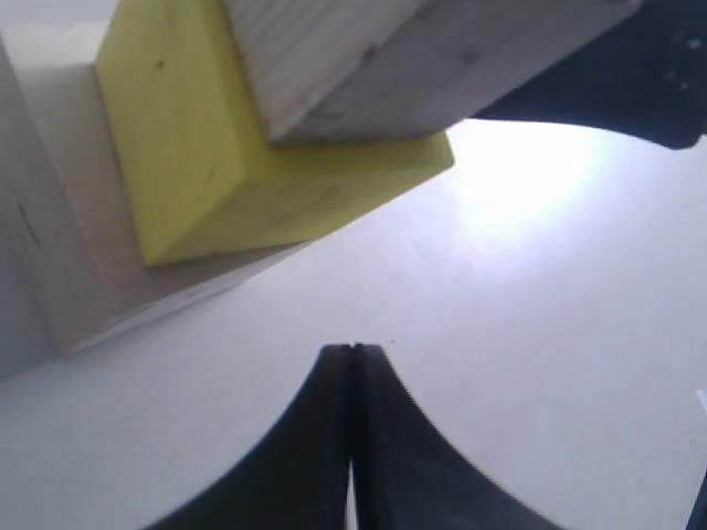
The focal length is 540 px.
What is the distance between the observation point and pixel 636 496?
367mm

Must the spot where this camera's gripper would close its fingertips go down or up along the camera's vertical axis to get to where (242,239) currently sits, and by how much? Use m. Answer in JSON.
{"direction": "up", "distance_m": 0.032}

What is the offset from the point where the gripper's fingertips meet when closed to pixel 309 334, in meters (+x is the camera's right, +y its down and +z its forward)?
(-0.021, 0.013, 0.138)

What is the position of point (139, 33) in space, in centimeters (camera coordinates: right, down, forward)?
(-4.5, -4.3, 11.5)

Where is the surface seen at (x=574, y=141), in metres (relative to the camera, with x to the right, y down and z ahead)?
(0.191, -0.084, 0.468)

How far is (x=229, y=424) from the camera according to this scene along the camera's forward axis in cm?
22.3

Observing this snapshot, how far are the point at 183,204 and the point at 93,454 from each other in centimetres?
12.3

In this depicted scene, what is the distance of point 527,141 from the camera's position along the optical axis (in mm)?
424

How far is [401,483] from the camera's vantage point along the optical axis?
0.223 ft

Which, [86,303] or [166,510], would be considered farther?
[166,510]

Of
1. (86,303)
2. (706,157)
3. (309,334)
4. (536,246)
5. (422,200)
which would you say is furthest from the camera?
(706,157)

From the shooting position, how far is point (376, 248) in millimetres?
299

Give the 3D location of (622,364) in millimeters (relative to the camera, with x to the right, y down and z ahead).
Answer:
(200, 92, 405)

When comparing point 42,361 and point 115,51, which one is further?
point 42,361

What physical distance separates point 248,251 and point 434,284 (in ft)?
0.58

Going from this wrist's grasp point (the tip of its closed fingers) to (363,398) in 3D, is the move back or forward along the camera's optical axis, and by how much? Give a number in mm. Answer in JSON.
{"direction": "back", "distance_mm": 27}

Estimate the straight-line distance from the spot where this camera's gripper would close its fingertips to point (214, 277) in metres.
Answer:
0.06

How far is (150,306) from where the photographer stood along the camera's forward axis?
0.14 meters

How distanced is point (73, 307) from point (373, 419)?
0.12 metres

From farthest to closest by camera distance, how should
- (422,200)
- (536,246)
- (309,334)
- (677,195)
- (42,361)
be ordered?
1. (677,195)
2. (536,246)
3. (422,200)
4. (309,334)
5. (42,361)

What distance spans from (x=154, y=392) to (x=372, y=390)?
0.14m

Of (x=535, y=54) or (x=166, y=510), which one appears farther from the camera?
(x=166, y=510)

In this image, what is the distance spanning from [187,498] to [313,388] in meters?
0.14

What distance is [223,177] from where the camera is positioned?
10.2 centimetres

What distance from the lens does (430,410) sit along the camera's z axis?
287 mm

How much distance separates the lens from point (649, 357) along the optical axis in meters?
0.43

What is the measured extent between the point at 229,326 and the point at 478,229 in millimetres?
188
